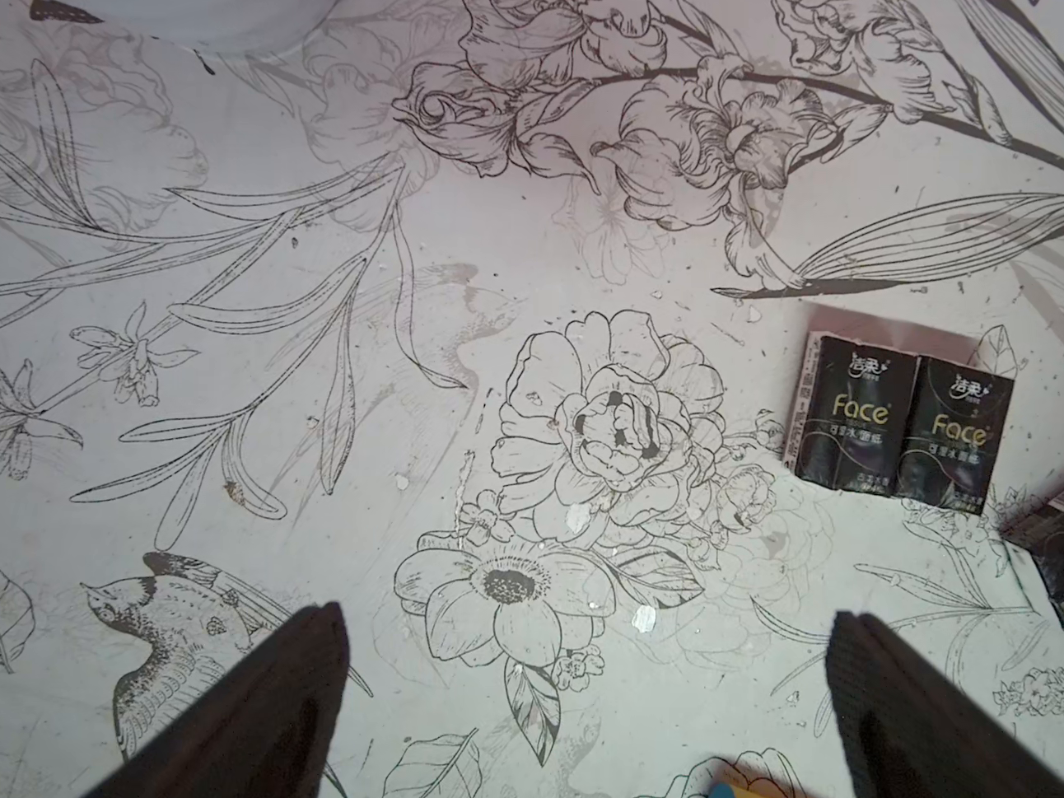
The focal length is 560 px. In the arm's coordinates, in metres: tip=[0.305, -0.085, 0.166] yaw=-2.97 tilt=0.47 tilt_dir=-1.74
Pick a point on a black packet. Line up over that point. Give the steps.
Black packet: pixel (856, 380)
Spot straight below the gripper: (536, 441)
Gap right in the picture: about 0.137 m
Gap up in the picture: about 0.025 m
Picture right, in the arm's axes = (cos(yaw), sin(yaw)) = (cos(-2.97), sin(-2.97)) = (-0.985, -0.171)
Picture up, in the arm's axes = (-sin(yaw), cos(yaw)) = (0.171, -0.985)
Move = gap right * picture right + gap up * picture up = 0.137 * (-0.985, -0.171) + 0.025 * (0.171, -0.985) = (-0.131, -0.048) m
New position = tip + move = (0.305, -0.085) + (-0.131, -0.048) = (0.174, -0.133) m
Length of the move = sqrt((-0.131)^2 + (-0.048)^2) = 0.140 m
Lined up already (within 0.02 m)? 0.140 >= 0.02, so no
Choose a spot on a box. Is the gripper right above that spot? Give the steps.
Box: pixel (959, 397)
Spot straight below the gripper: (536, 441)
Gap right in the picture: about 0.187 m
Gap up in the picture: about 0.017 m
Picture right, in the arm's axes = (cos(yaw), sin(yaw)) = (cos(-2.97), sin(-2.97)) = (-0.985, -0.171)
Picture up, in the arm's axes = (-sin(yaw), cos(yaw)) = (0.171, -0.985)
Move = gap right * picture right + gap up * picture up = 0.187 * (-0.985, -0.171) + 0.017 * (0.171, -0.985) = (-0.181, -0.049) m
New position = tip + move = (0.305, -0.085) + (-0.181, -0.049) = (0.124, -0.134) m
Length of the move = sqrt((-0.181)^2 + (-0.049)^2) = 0.188 m
Lined up (within 0.02 m)? 0.188 >= 0.02, so no
